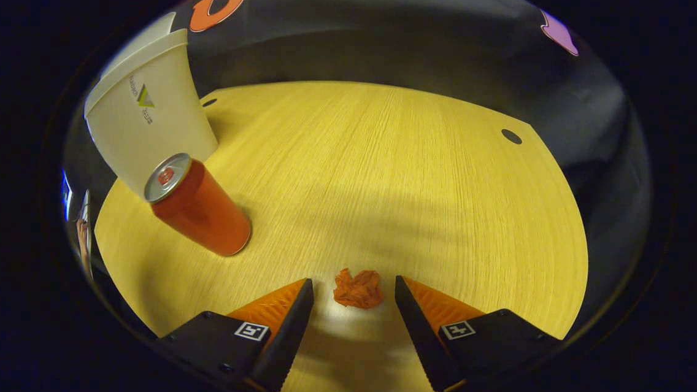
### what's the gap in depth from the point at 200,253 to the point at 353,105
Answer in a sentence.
Seen from the camera, the point at 353,105 lies further off than the point at 200,253 by about 17.7 cm.

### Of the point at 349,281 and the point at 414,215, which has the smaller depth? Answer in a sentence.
In the depth comparison of the point at 349,281 and the point at 414,215, the closer one is the point at 349,281.

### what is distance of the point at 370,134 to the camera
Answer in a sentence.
In camera coordinates, the point at 370,134 has a depth of 29.5 cm.

